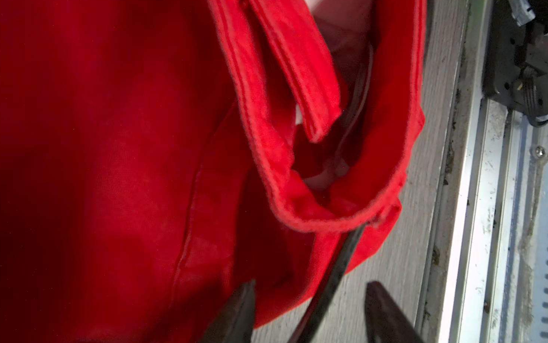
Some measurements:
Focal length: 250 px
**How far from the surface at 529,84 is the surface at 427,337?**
Close to 0.215 m.

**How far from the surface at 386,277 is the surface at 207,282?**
Close to 0.124 m.

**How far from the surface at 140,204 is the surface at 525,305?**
Close to 0.298 m.

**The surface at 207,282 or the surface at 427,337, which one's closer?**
The surface at 207,282 is nearer the lens.

